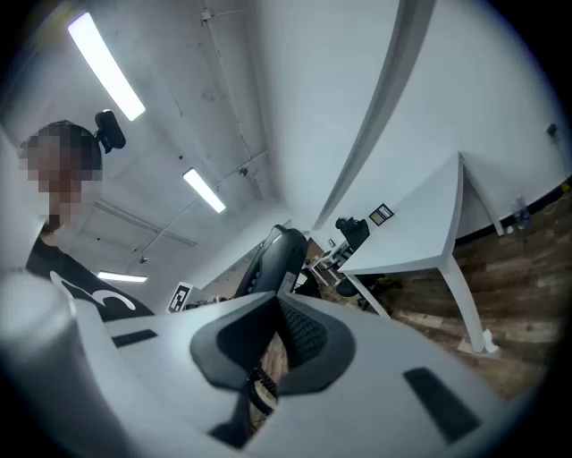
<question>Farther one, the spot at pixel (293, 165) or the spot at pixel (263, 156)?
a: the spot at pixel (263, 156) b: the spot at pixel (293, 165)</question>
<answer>a: the spot at pixel (263, 156)</answer>
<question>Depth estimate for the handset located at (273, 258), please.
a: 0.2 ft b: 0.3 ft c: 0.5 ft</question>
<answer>c: 0.5 ft</answer>
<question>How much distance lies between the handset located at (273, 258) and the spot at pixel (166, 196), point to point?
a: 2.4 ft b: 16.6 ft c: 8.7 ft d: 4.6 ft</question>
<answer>c: 8.7 ft</answer>
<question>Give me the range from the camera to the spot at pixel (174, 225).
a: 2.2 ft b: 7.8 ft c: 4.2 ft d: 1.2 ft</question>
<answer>b: 7.8 ft</answer>
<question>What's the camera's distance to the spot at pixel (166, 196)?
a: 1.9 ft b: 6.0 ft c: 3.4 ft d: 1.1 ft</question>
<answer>b: 6.0 ft</answer>
